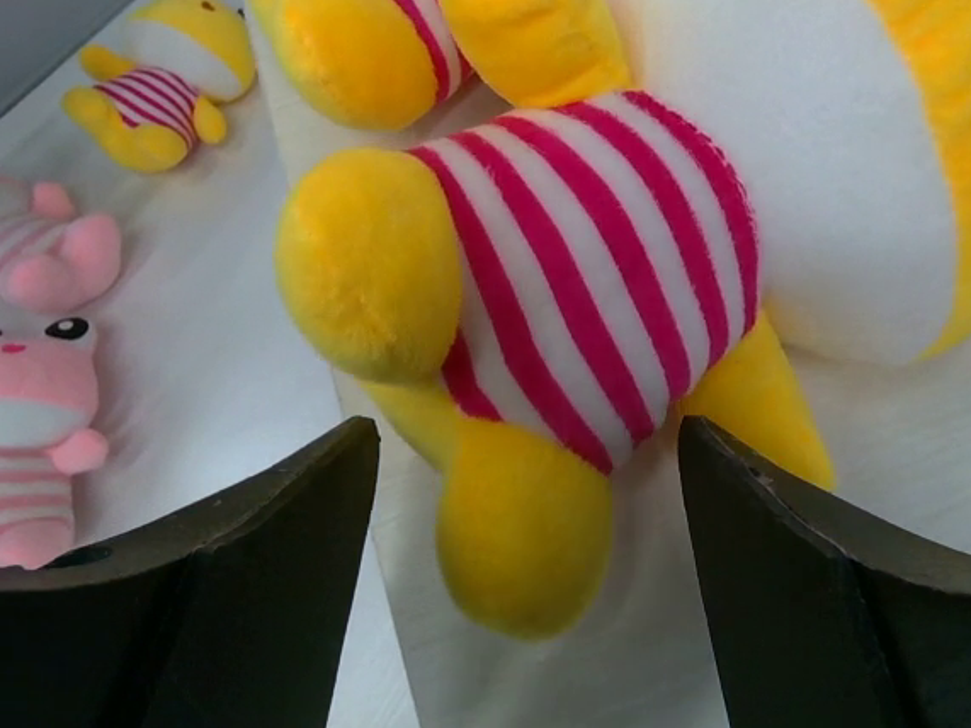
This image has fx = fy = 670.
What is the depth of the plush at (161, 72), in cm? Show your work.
True span ≈ 13.3 cm
Edges: (125, 24), (215, 144)
Span in the image = √((215 − 125)² + (144 − 24)²) = 150 px
Distance = focal length × true span / span in the image = 670 × 13.3 / 150 = 59.4 cm
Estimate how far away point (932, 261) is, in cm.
13.3
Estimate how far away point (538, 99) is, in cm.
14.5
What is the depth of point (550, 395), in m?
0.124
